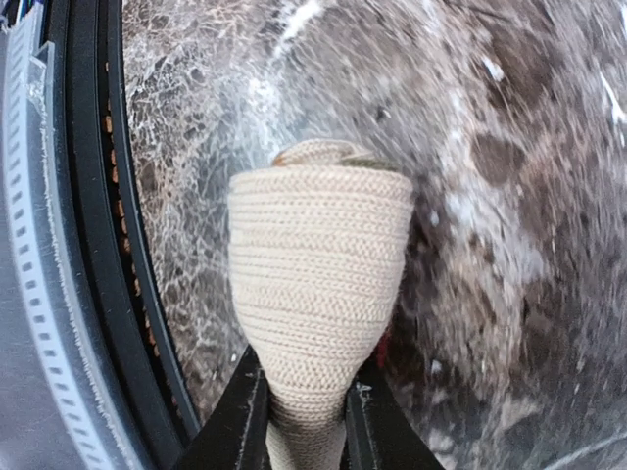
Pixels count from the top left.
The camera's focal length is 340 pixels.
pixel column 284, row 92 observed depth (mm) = 103
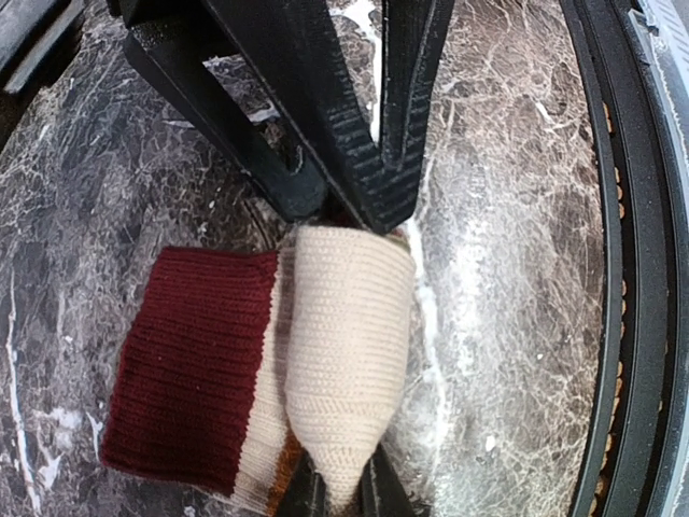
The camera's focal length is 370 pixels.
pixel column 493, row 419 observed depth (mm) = 107
